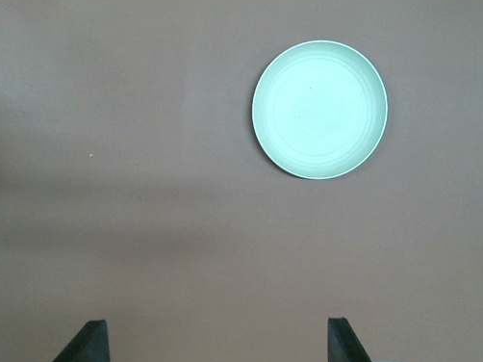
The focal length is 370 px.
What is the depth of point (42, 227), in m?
0.647
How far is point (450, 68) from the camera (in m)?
0.625
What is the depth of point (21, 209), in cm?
64.3
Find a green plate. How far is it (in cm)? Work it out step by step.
Location: (319, 108)
Edge pixels: (319, 40), (319, 179)
Size in the image = 179 - 40 = 139 px
Actual size ~ 22.8 cm
Distance from the camera = focal length * actual size / size in the image = 370 * 22.8 / 139 = 60.7 cm
